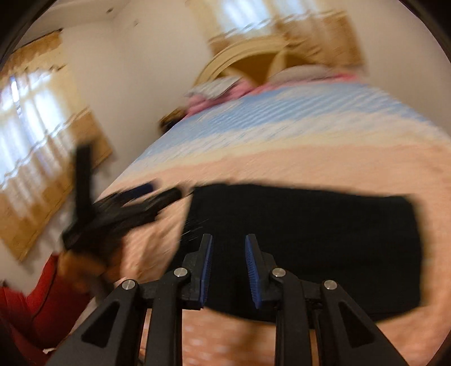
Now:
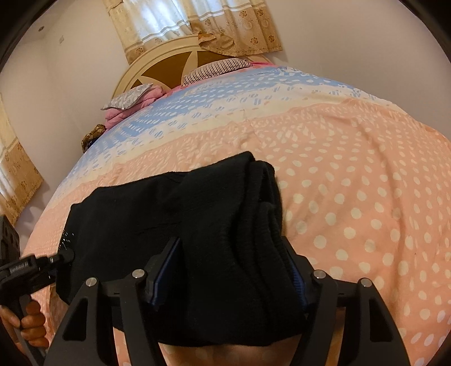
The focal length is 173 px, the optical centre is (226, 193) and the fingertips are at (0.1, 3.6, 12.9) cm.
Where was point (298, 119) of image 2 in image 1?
[405, 159]
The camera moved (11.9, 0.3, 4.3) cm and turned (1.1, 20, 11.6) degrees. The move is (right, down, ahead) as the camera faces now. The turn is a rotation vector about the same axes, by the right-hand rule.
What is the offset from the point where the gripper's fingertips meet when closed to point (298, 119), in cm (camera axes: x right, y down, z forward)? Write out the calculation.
Same point in image 1: (405, 159)
Lens distortion: too large to triangulate
Depth by eye ≈ 25.0 cm
Right of the camera ≈ 11.9 cm
Down from the camera ≈ -12.4 cm
Offset = (right, down, depth) - fingertips = (11.9, -12.4, 25.0) - (0.1, 3.6, 12.9) = (11.8, -16.0, 12.1) cm
Would the fingertips close on that exact spot? no
